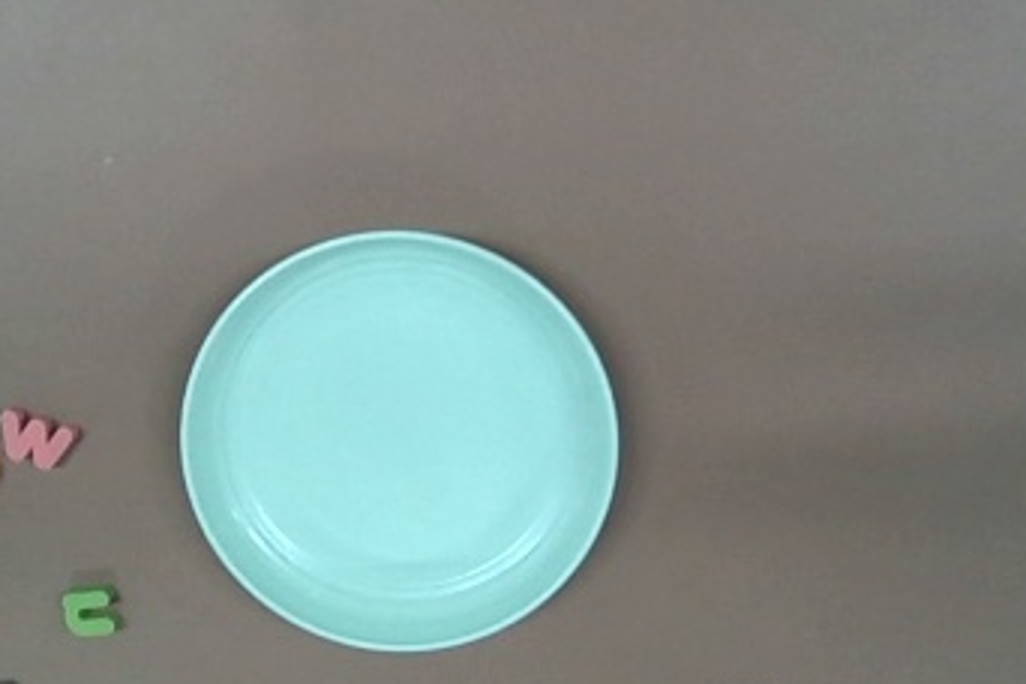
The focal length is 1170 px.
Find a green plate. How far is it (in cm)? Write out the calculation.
Position in the image: (400, 439)
Opposite edges: (181, 442), (619, 442)
Apparent span = 619 − 181 = 438 px
Physical span ≈ 20.0 cm
Distance from the camera = focal length × physical span ÷ apparent span = 1170 × 20.0 ÷ 438 = 53.4 cm
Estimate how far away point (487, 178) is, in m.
0.53
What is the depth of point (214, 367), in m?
0.53
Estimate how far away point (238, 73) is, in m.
0.53
